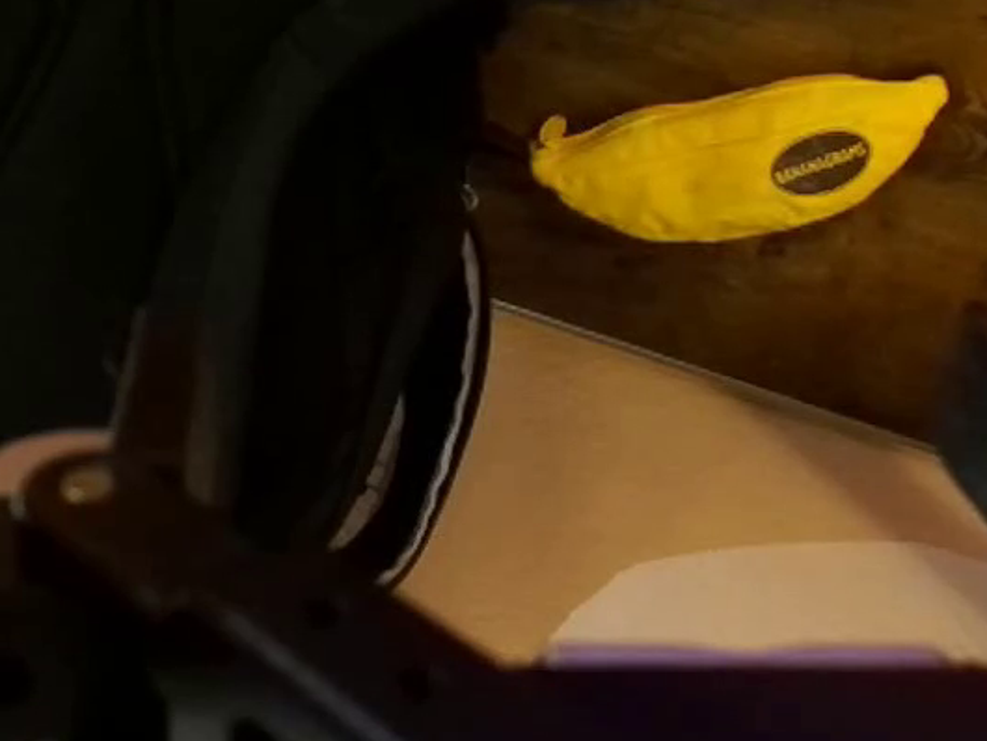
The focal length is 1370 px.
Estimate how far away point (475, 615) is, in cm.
68.5
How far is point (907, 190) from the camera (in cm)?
76.8
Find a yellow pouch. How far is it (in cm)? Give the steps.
Pixel: (725, 168)
Opposite edges: (556, 193), (922, 132)
Size in the image = sqrt((922 - 556)^2 + (193 - 132)^2) = 371 px
True size: about 19.0 cm
Depth = focal length * true size / size in the image = 1370 * 19.0 / 371 = 70.2 cm
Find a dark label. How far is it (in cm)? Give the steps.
Pixel: (824, 159)
Opposite edges: (777, 185), (865, 141)
Size in the image = sqrt((865 - 777)^2 + (185 - 141)^2) = 98 px
True size: about 4.9 cm
Depth = focal length * true size / size in the image = 1370 * 4.9 / 98 = 68.5 cm
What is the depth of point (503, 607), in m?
0.69
